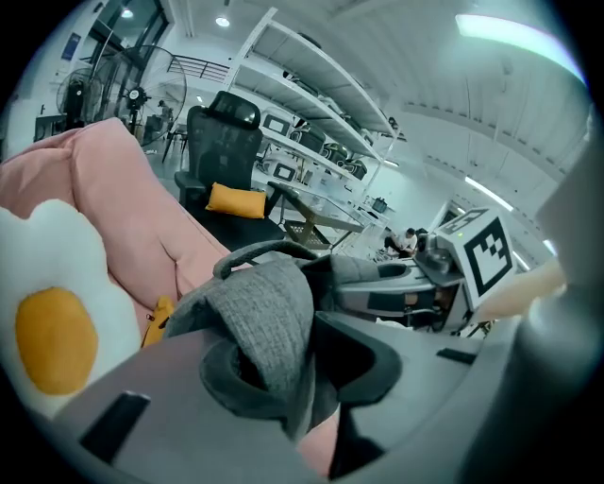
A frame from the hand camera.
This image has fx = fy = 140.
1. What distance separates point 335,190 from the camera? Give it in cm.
190.7 cm.
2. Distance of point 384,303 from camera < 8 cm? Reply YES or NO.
NO.
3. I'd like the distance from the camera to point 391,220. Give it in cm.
474.4 cm.
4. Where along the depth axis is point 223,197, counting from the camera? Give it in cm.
78.7 cm.
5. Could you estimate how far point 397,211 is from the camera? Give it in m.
4.542 m.
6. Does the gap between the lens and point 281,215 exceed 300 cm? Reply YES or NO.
NO.
